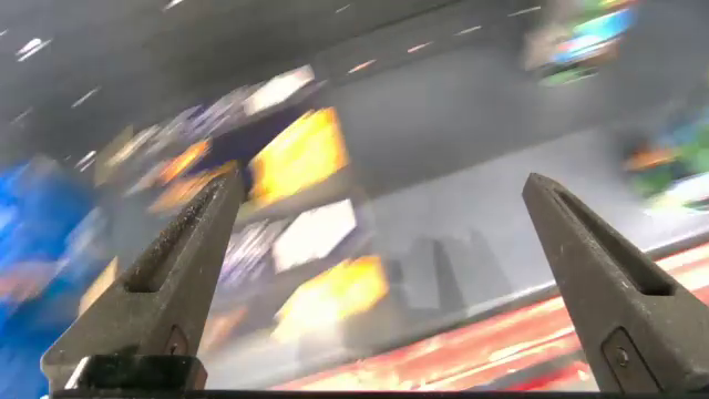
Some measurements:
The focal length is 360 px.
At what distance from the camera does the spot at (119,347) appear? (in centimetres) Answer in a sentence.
In camera coordinates, the spot at (119,347) has a depth of 6.7 cm.

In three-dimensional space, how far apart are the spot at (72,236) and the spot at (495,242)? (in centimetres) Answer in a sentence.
The segment joining the spot at (72,236) and the spot at (495,242) has a length of 37.6 cm.

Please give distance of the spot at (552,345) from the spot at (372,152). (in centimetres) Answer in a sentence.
Measured in 3D, the distance from the spot at (552,345) to the spot at (372,152) is 22.3 cm.

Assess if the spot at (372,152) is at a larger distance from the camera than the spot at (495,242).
Yes.

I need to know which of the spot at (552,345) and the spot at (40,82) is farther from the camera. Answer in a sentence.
Between the spot at (552,345) and the spot at (40,82), the object deeper in the scene is the spot at (40,82).

